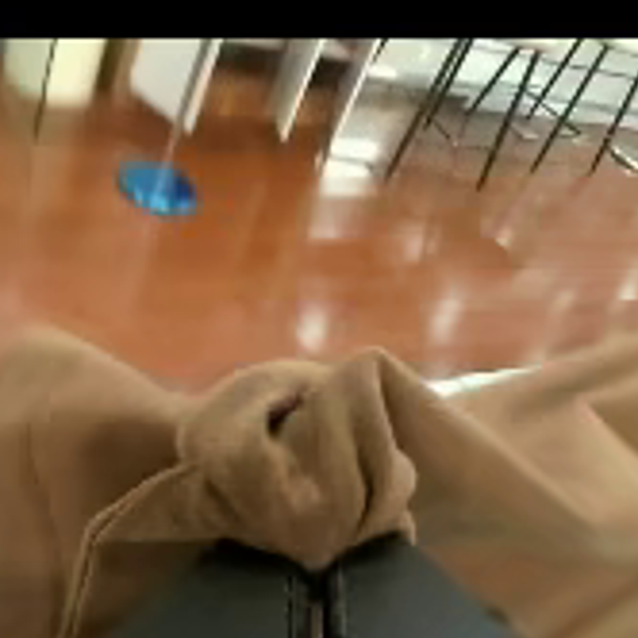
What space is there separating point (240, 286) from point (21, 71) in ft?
3.67

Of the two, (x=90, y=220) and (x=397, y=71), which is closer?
(x=90, y=220)

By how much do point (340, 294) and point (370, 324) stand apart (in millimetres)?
155

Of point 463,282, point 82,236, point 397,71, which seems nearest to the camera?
point 82,236

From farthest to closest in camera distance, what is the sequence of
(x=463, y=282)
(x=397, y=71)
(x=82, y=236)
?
(x=397, y=71) > (x=463, y=282) > (x=82, y=236)

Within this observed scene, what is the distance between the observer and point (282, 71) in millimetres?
3670

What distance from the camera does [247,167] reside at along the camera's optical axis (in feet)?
11.12

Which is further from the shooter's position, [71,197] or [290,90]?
[290,90]

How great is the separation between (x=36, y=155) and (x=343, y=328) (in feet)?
3.66

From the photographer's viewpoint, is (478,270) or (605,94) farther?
(605,94)

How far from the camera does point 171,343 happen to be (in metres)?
2.50

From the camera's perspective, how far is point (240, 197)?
10.531ft

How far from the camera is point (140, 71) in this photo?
319.8 centimetres

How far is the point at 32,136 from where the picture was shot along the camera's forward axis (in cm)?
302.6

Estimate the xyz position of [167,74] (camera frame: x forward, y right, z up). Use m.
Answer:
(3.163, -0.510, 0.820)

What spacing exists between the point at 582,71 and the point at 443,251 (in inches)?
71.83

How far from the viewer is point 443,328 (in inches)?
119.26

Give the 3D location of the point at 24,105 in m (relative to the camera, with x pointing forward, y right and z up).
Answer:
(3.148, -0.984, 0.713)

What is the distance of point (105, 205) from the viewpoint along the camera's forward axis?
2884mm

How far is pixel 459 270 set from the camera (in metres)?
3.37

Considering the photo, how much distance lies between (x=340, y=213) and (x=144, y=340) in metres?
1.14

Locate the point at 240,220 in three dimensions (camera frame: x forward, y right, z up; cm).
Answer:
(309.0, -26.1, 32.4)

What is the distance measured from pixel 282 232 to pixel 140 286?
0.66 m
